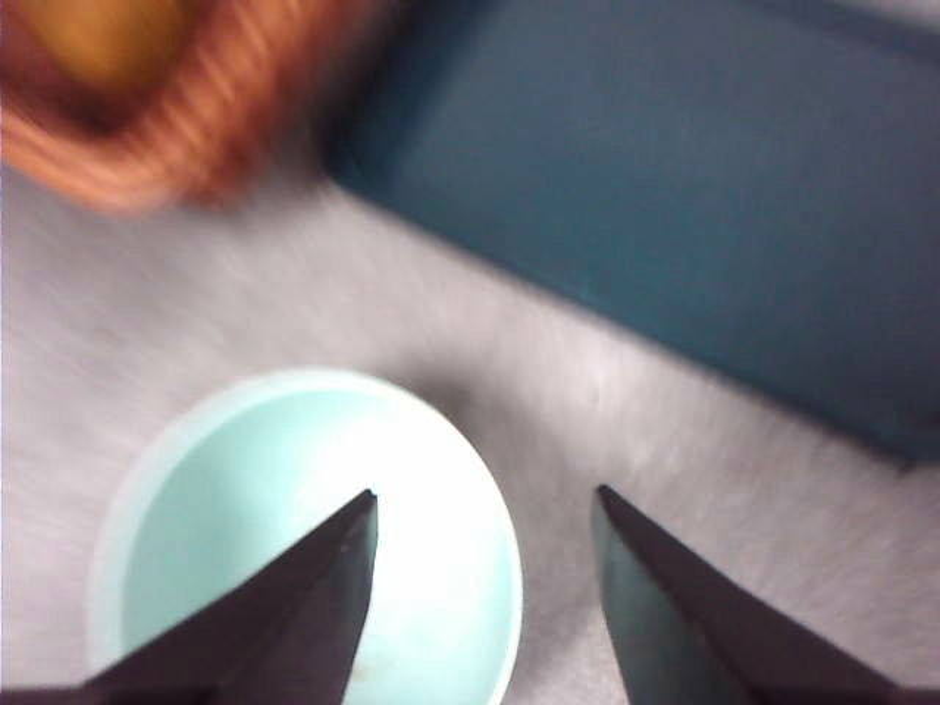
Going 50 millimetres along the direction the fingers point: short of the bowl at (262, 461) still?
Yes.
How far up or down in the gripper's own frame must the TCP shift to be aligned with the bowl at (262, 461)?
Down 45 millimetres.
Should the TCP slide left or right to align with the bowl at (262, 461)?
left
